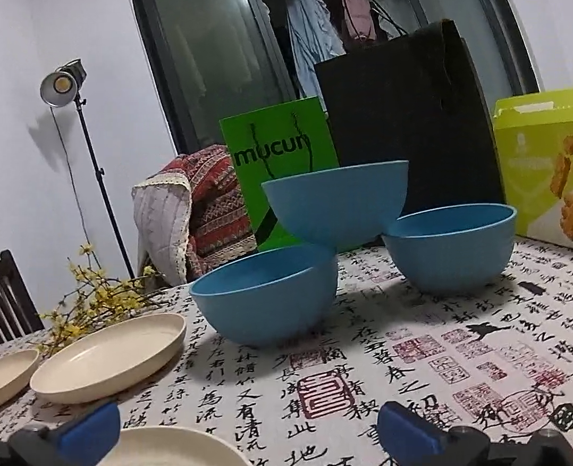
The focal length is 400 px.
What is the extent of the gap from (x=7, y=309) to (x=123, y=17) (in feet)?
5.763

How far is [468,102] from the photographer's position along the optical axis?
1.748ft

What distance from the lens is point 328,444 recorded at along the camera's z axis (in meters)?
0.211

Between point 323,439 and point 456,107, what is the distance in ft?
1.693

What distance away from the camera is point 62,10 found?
1.867m

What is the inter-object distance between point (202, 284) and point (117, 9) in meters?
2.253

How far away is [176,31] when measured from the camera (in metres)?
2.086

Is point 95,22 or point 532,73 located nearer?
point 95,22

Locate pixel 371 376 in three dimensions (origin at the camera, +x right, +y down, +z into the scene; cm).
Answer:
(6.5, 10.5, 27.7)

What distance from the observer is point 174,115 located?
6.900 feet

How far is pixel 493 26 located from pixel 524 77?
1.355 feet

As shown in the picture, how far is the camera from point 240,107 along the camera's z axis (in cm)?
219.3

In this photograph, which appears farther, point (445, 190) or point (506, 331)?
point (445, 190)

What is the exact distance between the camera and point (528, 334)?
26.8cm

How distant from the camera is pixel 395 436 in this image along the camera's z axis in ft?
0.350

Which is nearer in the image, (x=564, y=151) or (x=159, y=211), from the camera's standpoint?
(x=564, y=151)

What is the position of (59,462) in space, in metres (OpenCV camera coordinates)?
(-0.047, 0.046, 0.061)
